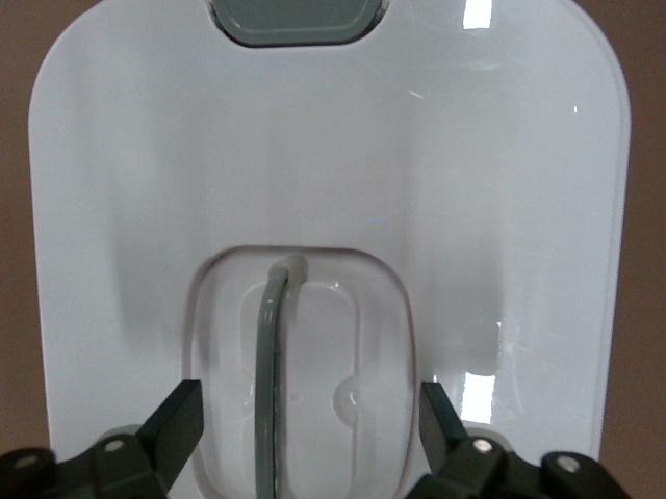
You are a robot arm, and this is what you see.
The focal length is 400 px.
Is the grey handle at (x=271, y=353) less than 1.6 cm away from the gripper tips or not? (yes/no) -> No
